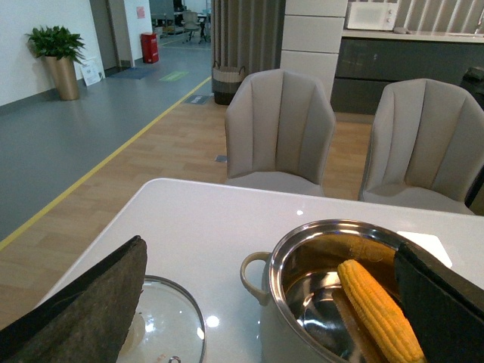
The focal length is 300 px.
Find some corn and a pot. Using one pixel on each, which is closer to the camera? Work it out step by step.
Corn: at (382, 317), depth ≈ 37.0 cm
Pot: at (311, 249), depth ≈ 44.5 cm
Compare the depths: 37.0 < 44.5
Closer to the camera: corn
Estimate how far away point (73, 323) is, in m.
0.064
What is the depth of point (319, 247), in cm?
44.8
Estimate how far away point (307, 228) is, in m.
0.445
